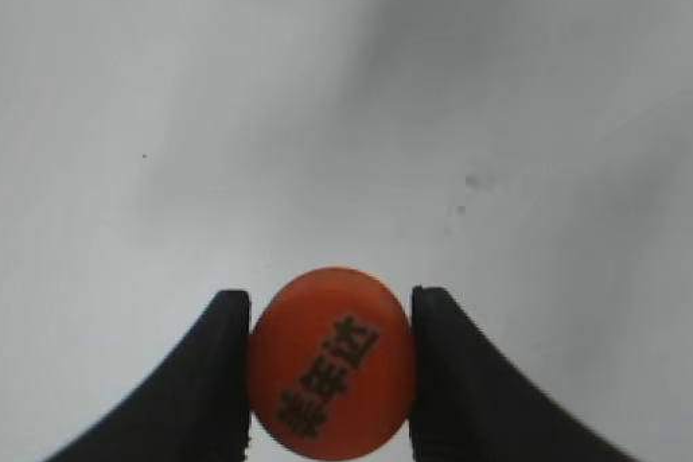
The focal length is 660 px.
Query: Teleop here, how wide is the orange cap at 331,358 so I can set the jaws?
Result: Approximately 26mm.
